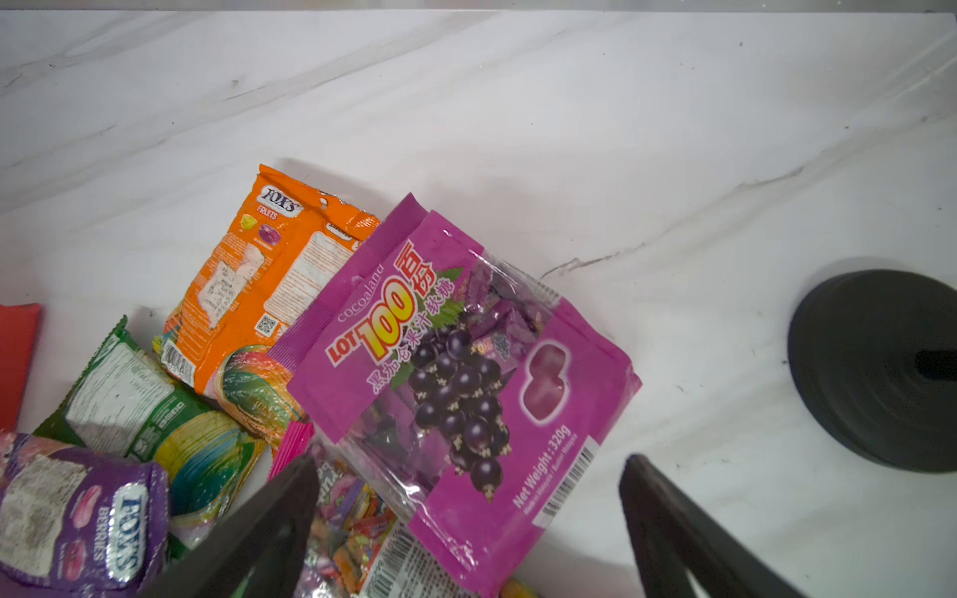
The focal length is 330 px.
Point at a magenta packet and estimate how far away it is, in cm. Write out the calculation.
Location: (466, 391)
Opposite edges: (329, 284), (569, 491)
Span in the image = √((569 - 329)² + (491 - 284)²) = 317 px
Real span ≈ 17.2 cm
Distance = focal length × real span / span in the image = 330 × 17.2 / 317 = 17.9 cm
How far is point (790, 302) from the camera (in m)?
0.231
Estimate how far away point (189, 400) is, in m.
0.228
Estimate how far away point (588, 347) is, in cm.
17.5
